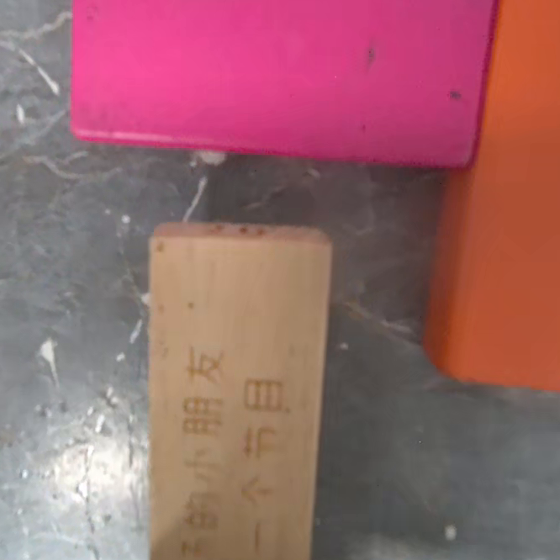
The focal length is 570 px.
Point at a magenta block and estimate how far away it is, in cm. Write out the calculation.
Pixel: (309, 45)
Endpoints: (73, 33), (487, 54)
Apparent span = √((487 - 73)² + (54 - 33)²) = 415 px
Physical span ≈ 6.1 cm
Distance from the camera = focal length · physical span / apparent span = 570 · 6.1 / 415 = 8.4 cm
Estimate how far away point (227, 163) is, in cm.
10.0
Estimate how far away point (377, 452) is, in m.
0.108
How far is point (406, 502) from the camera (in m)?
0.110
